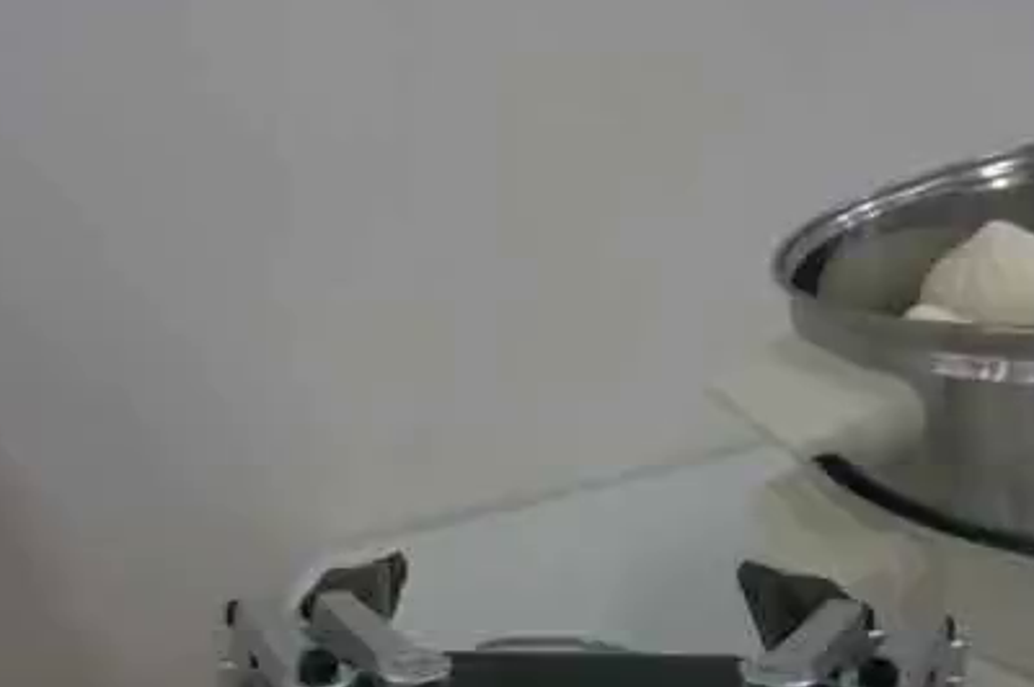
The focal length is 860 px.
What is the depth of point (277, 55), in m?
0.587
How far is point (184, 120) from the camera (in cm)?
60.1
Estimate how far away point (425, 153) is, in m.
0.612
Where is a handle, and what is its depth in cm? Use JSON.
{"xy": [828, 406], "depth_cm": 27.9}
